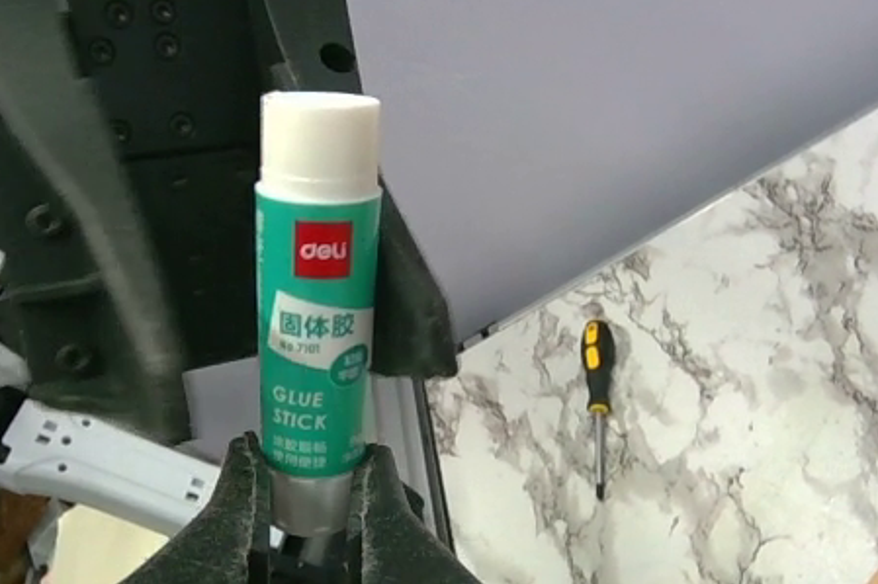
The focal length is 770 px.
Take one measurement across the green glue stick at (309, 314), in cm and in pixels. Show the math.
Actual size ≈ 1.8 cm
Endpoints: (259, 314), (372, 314)
Size in the image = 372 - 259 = 113 px
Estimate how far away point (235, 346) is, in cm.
18.7
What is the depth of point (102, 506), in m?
0.508
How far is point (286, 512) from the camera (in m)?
0.106
